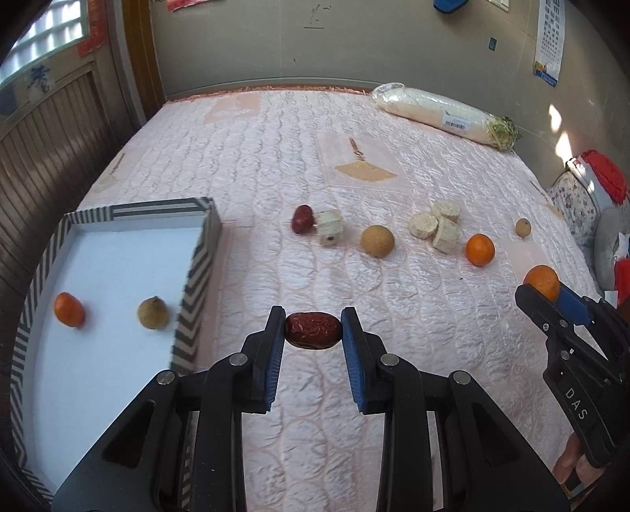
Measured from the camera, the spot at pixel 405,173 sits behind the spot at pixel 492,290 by 0.093 metres.
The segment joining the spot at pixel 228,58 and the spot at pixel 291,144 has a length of 0.481 metres.
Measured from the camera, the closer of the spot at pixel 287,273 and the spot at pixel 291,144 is the spot at pixel 287,273.
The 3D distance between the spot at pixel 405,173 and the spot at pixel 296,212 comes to 0.164 metres.
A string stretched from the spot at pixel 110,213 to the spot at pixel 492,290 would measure 0.395 metres.
